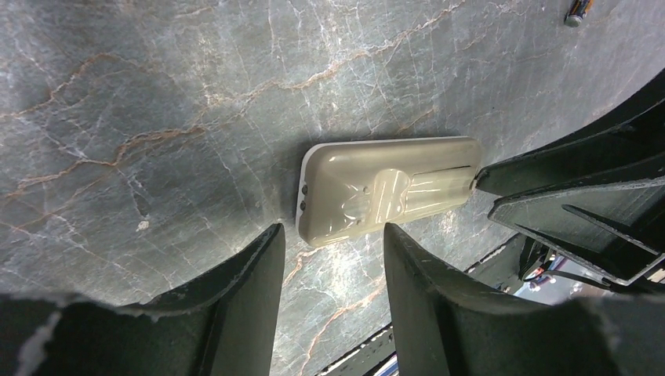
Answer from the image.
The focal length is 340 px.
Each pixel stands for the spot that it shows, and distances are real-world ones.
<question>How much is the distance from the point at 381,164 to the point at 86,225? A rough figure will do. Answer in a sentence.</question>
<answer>The distance is about 12 centimeters.</answer>
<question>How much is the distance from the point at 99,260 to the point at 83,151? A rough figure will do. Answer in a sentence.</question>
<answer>The distance is about 4 centimeters.</answer>
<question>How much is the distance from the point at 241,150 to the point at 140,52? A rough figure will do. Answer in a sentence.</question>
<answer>The distance is about 5 centimeters.</answer>
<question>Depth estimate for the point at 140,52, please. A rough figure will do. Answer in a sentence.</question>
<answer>The depth is 10 centimeters.</answer>
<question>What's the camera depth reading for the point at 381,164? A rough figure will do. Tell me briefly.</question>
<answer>About 16 centimeters.</answer>
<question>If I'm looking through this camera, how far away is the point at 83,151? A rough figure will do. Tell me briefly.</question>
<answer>About 10 centimeters.</answer>
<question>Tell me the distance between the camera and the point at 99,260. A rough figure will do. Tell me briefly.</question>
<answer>Maybe 12 centimeters.</answer>
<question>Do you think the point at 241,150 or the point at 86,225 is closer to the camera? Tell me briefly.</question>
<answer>The point at 86,225, by the look of it.</answer>
